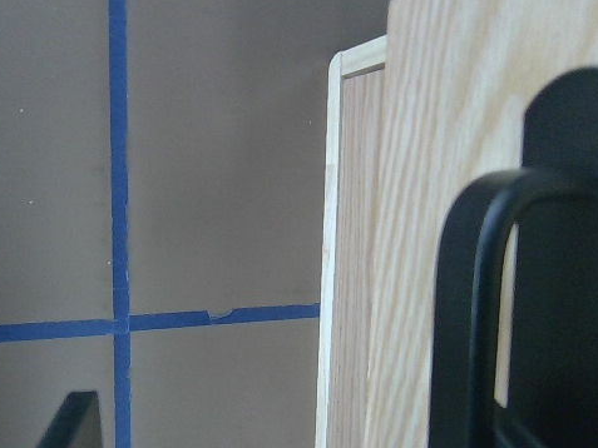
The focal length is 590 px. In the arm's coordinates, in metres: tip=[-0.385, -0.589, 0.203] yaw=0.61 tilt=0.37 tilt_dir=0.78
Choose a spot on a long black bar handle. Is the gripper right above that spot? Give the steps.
Long black bar handle: at (485, 212)
Spot straight below the gripper: (139, 286)
Error right in the image ~ 0.033 m
Error up in the image ~ 0.054 m
Image right, in the arm's axes = (cos(yaw), sin(yaw)) = (cos(0.61), sin(0.61)) = (0.820, 0.573)
Image up, in the arm's axes = (-sin(yaw), cos(yaw)) = (-0.573, 0.820)
Move = error right * image right + error up * image up = 0.033 * (0.820, 0.573) + 0.054 * (-0.573, 0.820) = (-0.004, 0.063) m
Goal = tip + move = (-0.385, -0.589) + (-0.004, 0.063) = (-0.389, -0.526) m
Length of the move = sqrt((-0.004)**2 + 0.063**2) = 0.063 m
Lined up (within 0.02 m)? 0.063 >= 0.02, so no
